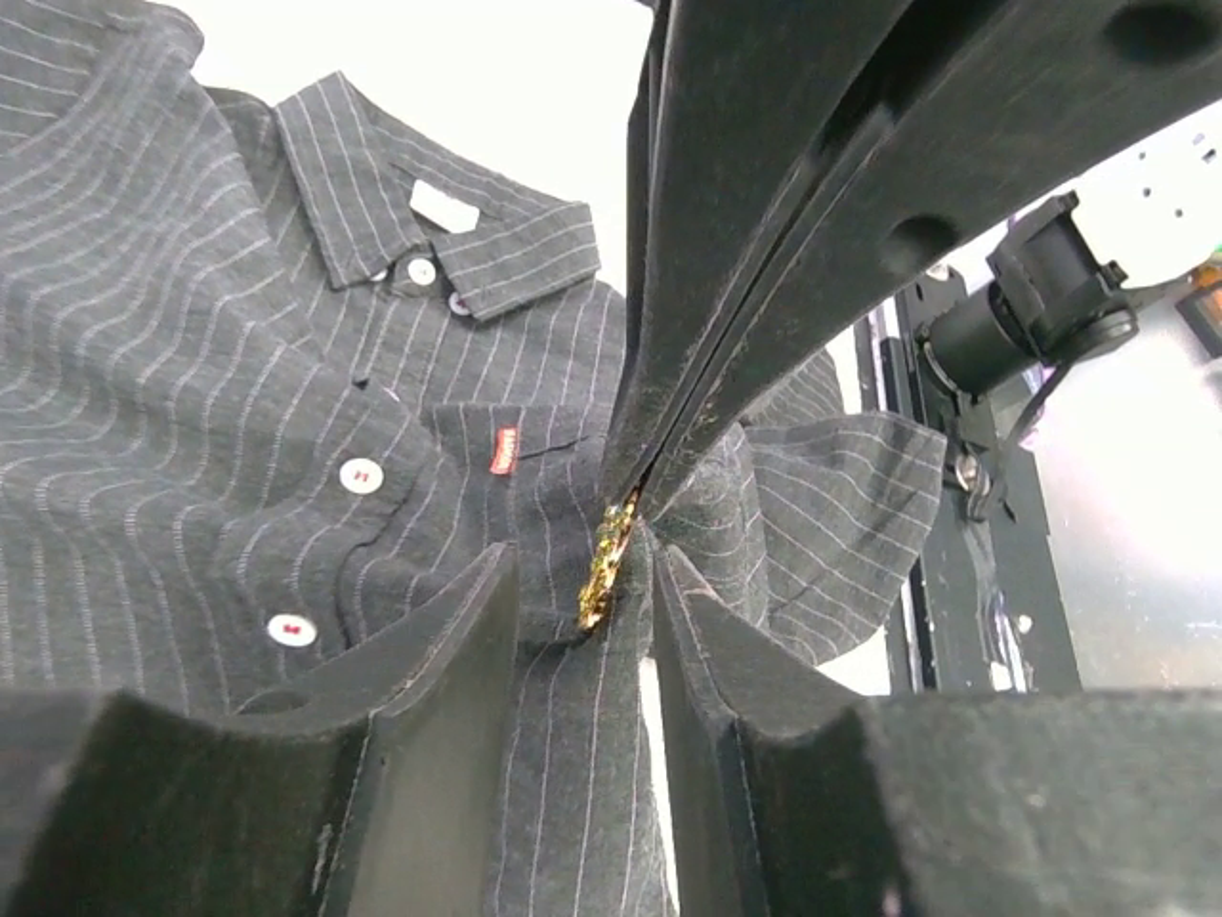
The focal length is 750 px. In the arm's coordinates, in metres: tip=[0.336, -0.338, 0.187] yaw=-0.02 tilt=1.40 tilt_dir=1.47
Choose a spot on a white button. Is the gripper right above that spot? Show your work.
White button: pixel (363, 476)
Spot straight below the gripper: (583, 561)
Offset right in the picture ≈ -0.037 m
Offset up in the picture ≈ 0.061 m
Picture right, in the arm's axes = (cos(yaw), sin(yaw)) = (cos(-0.02), sin(-0.02)) = (1.000, -0.020)
Picture up, in the arm's axes = (-sin(yaw), cos(yaw)) = (0.020, 1.000)
Move = offset right × picture right + offset up × picture up = -0.037 × (1.000, -0.020) + 0.061 × (0.020, 1.000) = (-0.036, 0.062) m
Target = tip + move = (0.336, -0.338) + (-0.036, 0.062) = (0.300, -0.276) m
Distance to move = √((-0.036)² + 0.062²) = 0.072 m
Lined up (within 0.02 m)? 0.072 ≥ 0.02, so no
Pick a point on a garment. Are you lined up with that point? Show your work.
Garment: pixel (231, 325)
Spot straight below the gripper: (583, 561)
Offset right in the picture ≈ -0.088 m
Offset up in the picture ≈ 0.111 m
Picture right, in the arm's axes = (cos(yaw), sin(yaw)) = (cos(-0.02), sin(-0.02)) = (1.000, -0.020)
Picture up, in the arm's axes = (-sin(yaw), cos(yaw)) = (0.020, 1.000)
Move = offset right × picture right + offset up × picture up = -0.088 × (1.000, -0.020) + 0.111 × (0.020, 1.000) = (-0.086, 0.113) m
Target = tip + move = (0.336, -0.338) + (-0.086, 0.113) = (0.250, -0.225) m
Distance to move = √((-0.086)² + 0.113²) = 0.142 m
Lined up (within 0.02 m)? 0.142 ≥ 0.02, so no
